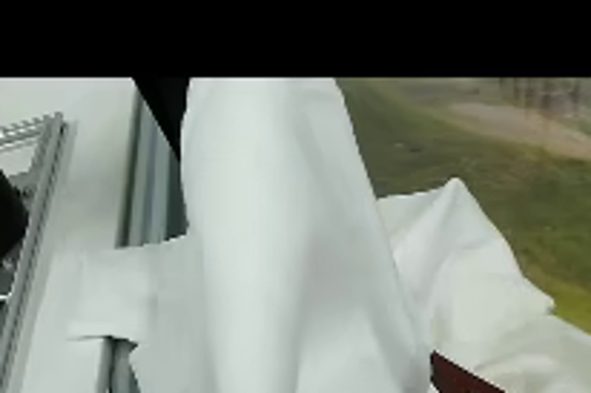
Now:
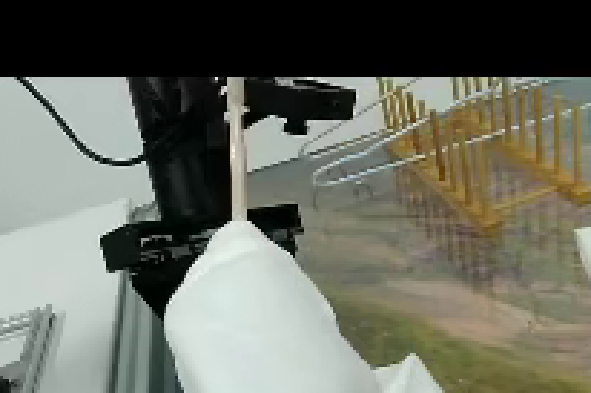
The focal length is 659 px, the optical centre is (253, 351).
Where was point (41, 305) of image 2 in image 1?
[51, 113]
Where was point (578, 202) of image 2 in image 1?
out of view
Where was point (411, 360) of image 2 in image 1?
[453, 185]
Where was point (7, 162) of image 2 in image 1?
out of view
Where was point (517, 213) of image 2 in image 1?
out of view
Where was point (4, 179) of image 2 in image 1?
out of view
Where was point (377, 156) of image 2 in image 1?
out of view
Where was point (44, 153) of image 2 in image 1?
out of view
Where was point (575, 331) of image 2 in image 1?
out of view
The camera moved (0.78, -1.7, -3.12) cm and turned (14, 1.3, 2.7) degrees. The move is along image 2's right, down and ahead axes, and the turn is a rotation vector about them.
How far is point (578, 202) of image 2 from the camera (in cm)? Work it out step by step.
In image 1: out of view, so can't triangulate
Depth ≈ 72.7 cm
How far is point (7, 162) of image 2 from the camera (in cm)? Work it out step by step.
In image 1: out of view, so can't triangulate
Depth ≈ 108.9 cm
